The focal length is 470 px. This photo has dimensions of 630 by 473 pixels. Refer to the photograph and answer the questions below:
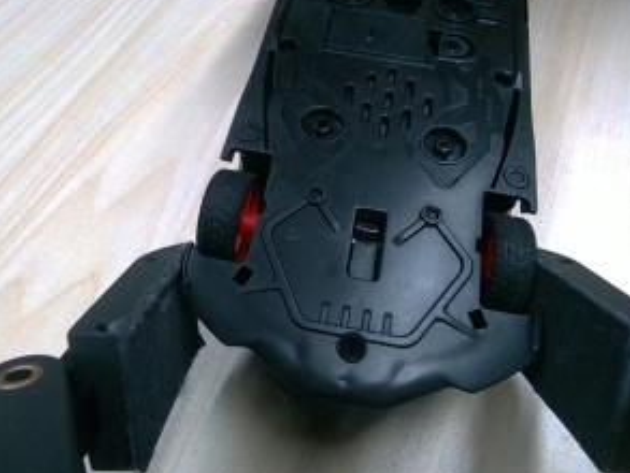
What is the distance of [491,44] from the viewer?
100mm

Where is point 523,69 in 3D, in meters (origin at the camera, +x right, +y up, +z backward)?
(0.043, 0.035, -0.098)

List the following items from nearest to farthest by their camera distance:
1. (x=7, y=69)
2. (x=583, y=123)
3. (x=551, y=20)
(x=583, y=123)
(x=551, y=20)
(x=7, y=69)

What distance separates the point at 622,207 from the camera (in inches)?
4.91

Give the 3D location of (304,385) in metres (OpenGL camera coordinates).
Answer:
(-0.002, -0.023, -0.072)

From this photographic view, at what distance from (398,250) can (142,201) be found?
0.09 m

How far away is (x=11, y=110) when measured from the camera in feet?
0.57

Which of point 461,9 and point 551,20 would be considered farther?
point 551,20

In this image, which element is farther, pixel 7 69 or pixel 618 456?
pixel 7 69

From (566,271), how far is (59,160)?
0.15 metres

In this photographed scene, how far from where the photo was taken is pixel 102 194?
147 millimetres

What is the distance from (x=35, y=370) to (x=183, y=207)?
0.08m

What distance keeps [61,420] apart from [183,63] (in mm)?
151

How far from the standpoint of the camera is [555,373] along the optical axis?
7.8cm

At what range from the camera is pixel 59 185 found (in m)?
0.15

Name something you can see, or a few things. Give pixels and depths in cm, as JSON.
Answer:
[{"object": "black toy car", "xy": [370, 190], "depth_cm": 8.5}]

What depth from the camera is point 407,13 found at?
0.10 metres

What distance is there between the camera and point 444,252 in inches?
3.16
